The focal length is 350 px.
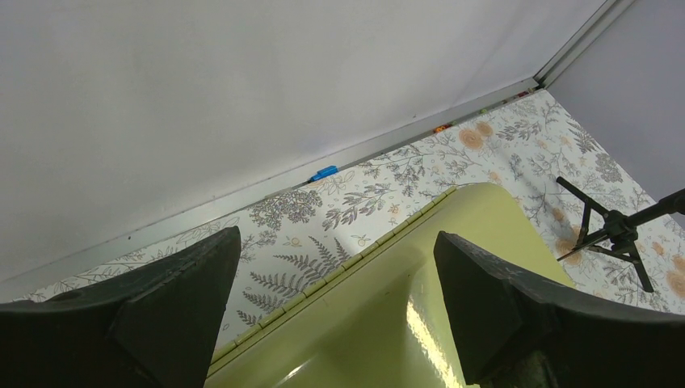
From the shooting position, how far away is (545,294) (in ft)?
0.27

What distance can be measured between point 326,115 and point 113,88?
200 mm

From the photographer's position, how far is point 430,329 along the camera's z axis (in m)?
0.15

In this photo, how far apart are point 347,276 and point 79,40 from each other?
0.17 m

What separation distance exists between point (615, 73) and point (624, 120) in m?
0.09

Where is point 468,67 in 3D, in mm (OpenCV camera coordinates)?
(167, -175, 465)

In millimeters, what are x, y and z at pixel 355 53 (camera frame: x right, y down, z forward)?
(10, -126, 302)

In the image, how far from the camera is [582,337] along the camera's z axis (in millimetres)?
61

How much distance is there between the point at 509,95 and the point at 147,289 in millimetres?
678

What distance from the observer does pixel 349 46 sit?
28.9 centimetres

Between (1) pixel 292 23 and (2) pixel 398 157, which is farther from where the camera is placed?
(2) pixel 398 157

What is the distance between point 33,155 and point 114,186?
66 millimetres

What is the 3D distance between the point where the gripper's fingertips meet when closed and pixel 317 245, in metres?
0.22

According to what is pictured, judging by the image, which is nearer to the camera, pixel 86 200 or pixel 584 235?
pixel 86 200

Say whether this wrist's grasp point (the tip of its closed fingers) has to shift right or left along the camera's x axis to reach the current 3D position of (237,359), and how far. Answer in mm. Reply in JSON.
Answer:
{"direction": "left", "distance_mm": 37}

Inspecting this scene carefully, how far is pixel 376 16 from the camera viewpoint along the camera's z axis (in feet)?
0.91

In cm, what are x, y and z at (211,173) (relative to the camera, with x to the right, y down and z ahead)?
(-12.8, -2.3, 33.3)

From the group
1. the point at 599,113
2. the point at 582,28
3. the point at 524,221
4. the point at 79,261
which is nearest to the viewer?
the point at 524,221

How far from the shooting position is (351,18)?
26.3 cm

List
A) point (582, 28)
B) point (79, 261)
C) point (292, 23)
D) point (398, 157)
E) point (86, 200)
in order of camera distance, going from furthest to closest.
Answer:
1. point (582, 28)
2. point (398, 157)
3. point (79, 261)
4. point (86, 200)
5. point (292, 23)

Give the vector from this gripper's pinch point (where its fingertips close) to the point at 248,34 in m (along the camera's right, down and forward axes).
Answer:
(-0.060, -0.124, 0.073)

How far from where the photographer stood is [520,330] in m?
0.08

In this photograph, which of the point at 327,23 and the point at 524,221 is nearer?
the point at 524,221

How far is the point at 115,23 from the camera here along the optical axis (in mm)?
172

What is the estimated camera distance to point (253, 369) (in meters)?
0.12

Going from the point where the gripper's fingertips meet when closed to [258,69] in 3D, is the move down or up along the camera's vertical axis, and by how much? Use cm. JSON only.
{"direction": "up", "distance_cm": 11.3}

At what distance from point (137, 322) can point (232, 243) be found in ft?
0.21
